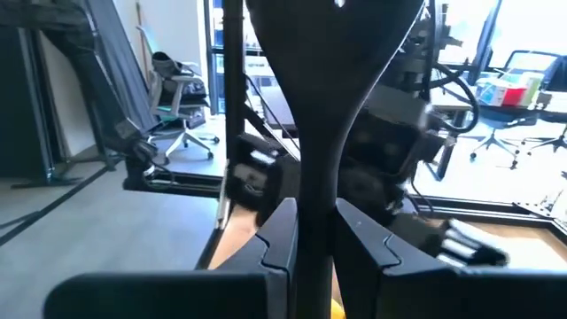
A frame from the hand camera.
| depth to pixel (66, 142) | 8 feet |
| pixel (212, 28) z-depth | 11 feet |
| which nearer pixel (148, 95) or pixel (72, 247) | pixel (72, 247) |
